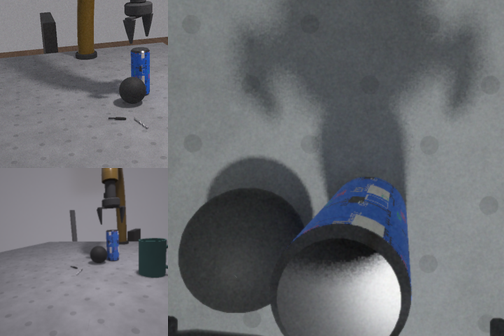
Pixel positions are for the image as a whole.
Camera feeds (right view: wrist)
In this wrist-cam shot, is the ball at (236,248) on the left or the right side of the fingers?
That's left.

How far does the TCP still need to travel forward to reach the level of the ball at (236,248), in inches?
About 3.5 inches along the axis.

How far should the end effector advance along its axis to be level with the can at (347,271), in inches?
1.0 inches ahead.

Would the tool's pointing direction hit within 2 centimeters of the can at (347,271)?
yep

